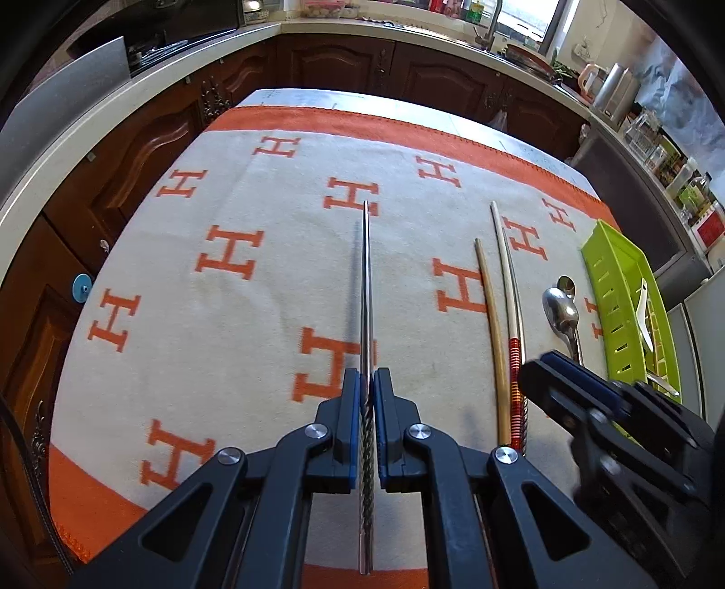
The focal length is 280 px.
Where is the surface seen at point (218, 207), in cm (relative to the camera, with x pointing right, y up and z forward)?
(-12.2, 8.5, 20.5)

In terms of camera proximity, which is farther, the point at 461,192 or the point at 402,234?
the point at 461,192

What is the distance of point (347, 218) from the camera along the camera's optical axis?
0.705ft

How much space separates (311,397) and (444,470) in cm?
10.1

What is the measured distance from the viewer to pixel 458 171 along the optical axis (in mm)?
274

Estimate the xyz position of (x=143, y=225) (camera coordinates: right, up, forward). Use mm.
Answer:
(-198, 75, 188)

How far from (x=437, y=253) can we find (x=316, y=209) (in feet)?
0.339

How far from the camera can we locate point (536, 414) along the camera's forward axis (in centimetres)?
15.9

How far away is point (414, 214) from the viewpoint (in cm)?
22.8

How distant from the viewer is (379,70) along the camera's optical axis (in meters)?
0.624

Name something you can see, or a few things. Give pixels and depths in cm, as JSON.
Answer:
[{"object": "patterned cloth", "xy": [253, 290], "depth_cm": 17.5}, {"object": "metal chopstick", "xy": [366, 281], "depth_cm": 18.6}]

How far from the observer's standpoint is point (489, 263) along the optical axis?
8.47 inches

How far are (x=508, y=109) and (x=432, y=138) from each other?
0.702m

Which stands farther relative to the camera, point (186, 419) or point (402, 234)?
point (402, 234)

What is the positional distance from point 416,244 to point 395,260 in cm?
2.5

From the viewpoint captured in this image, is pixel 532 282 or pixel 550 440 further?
pixel 532 282

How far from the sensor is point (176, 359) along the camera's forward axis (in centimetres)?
14.5

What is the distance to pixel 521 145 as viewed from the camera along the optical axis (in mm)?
380
